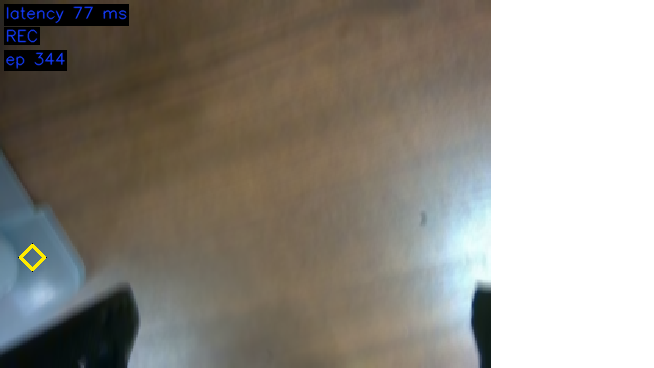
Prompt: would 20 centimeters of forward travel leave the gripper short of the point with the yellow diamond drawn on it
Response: No

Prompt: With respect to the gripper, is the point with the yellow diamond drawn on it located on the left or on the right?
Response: left

